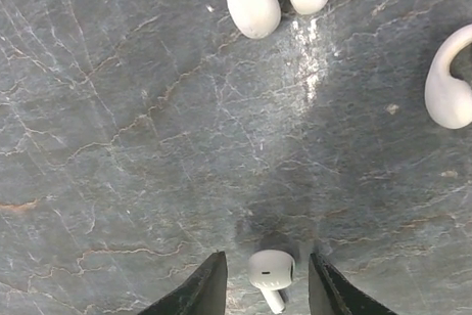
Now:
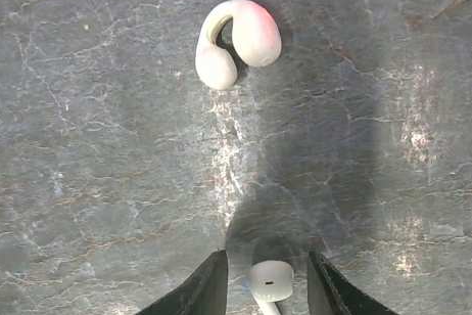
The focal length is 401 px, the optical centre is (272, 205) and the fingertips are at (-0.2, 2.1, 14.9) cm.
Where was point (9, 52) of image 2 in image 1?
[204, 95]
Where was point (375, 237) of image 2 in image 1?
out of view
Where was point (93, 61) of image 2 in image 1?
[293, 99]
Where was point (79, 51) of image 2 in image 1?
[278, 89]
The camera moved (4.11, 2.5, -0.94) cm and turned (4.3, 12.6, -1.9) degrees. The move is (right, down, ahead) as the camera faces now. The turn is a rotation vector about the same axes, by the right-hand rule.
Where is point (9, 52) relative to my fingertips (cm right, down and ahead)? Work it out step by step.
Match in image 1: (204, 95)
Lens distortion: small
Without the rotation = (204, 95) rotated by (-4.3, -12.6, 1.9) degrees = (114, 117)
Disparity in x = 114 - 9 = 105 px
Pixels from centre = 114 - 272 = -158 px
Depth = (focal length · move right - pixels from centre · move ahead) / disparity = (401 · 4.11 - (-158) · (-0.94)) / 105 = (1648.11 - 148.52) / 105 = 1499.59 / 105 = 14.3 cm
Right of the camera = (x - centre x) · depth / focal length = (9 - 272) · 14.3 / 401 = -9.4 cm
Down from the camera = (y - centre y) · depth / focal length = (52 - 205) · 14.3 / 401 = -5.5 cm
Offset = (right, down, depth) - fingertips = (-9.4, -5.5, 14.3) - (-0.2, 2.1, 14.9) = (-9.2, -7.6, -0.6) cm
Is that point where the fingertips would close? no
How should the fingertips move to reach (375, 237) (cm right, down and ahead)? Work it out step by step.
Match in image 1: out of view, so can't triangulate
Depth by eye ≈ 14.5 cm
Right of the camera = (x - centre x) · depth / focal length = (375 - 272) · 14.5 / 401 = 3.7 cm
Down from the camera = (y - centre y) · depth / focal length = (237 - 205) · 14.5 / 401 = 1.2 cm
Offset = (right, down, depth) - fingertips = (3.7, 1.2, 14.5) - (-0.2, 2.1, 14.9) = (3.9, -0.9, -0.4) cm
Is that point where the fingertips would close? maybe
